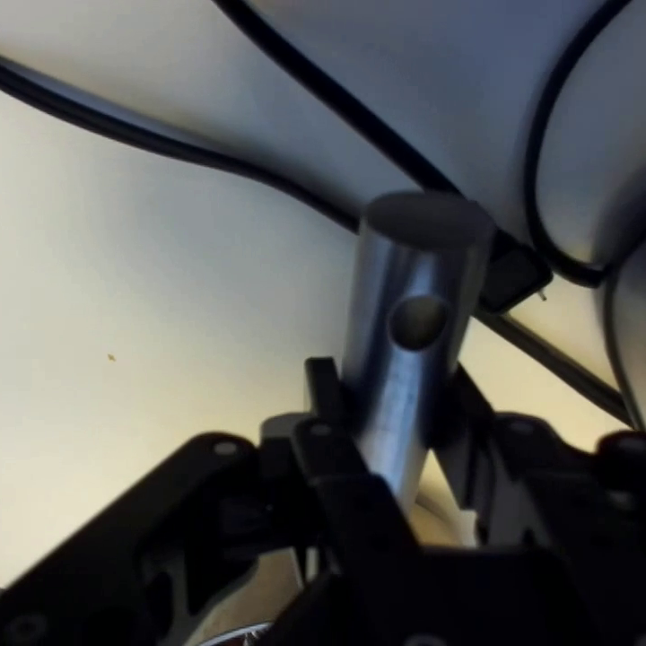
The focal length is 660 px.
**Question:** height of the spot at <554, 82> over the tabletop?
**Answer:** 0.0 cm

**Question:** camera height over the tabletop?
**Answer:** 21.7 cm

